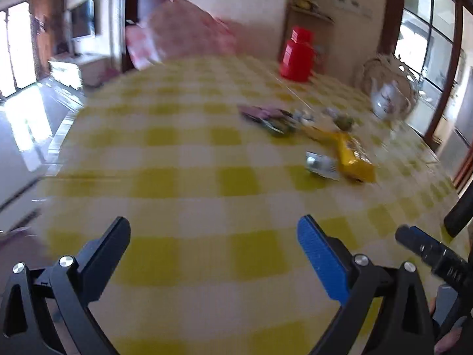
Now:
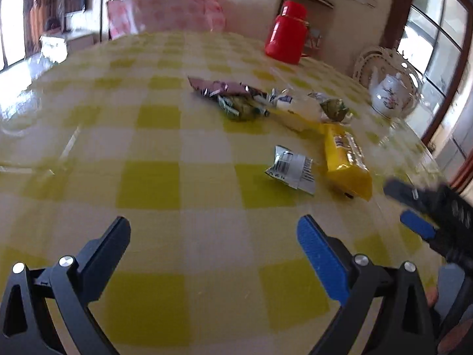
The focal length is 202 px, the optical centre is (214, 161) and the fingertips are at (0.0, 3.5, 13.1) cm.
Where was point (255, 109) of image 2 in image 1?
[289, 127]
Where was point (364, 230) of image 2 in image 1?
[372, 203]
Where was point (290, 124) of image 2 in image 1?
[312, 135]
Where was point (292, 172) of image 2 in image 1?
[321, 166]
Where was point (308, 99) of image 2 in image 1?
[325, 117]
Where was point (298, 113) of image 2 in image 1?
[318, 128]
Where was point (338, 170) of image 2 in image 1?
[349, 164]
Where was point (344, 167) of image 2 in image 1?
[353, 162]
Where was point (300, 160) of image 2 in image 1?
[327, 159]
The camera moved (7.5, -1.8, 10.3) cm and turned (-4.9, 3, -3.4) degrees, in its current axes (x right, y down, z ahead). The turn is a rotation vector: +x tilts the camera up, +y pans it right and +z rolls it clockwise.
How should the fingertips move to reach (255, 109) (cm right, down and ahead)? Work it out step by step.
In image 1: (289, 127)
Lens distortion: too large to triangulate
Depth by eye ≈ 27.6 cm
Right of the camera ≈ 5.8 cm
Down from the camera ≈ -7.4 cm
Offset = (right, down, depth) − fingertips = (5.8, -7.4, 27.6) − (0.0, 3.5, 13.1) = (5.8, -10.9, 14.5) cm
Between the fingers? no
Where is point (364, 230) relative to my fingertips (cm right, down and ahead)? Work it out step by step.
In image 1: (372, 203)
Lens distortion: significant, but it mostly cancels in the depth
With the camera's turn undone = (372, 203) rotated by (4.9, -3, 3.4) degrees = (351, 192)
Parallax in y = 192 − 230 = -38 px
Pixels from centre = 192 − 161 = 31 px
Depth = (focal length × move down − pixels from centre × move ahead) / parallax = (202 × (-1.8) − 31 × 10.3) / (-38) = (-363.6 − 319.3) / (-38) = -682.9 / (-38) = 18.0 cm
Right of the camera ≈ 17.7 cm
Down from the camera ≈ 8.2 cm
Offset = (right, down, depth) − fingertips = (17.7, 8.2, 18.0) − (0.0, 3.5, 13.1) = (17.7, 4.7, 4.9) cm
Between the fingers? no
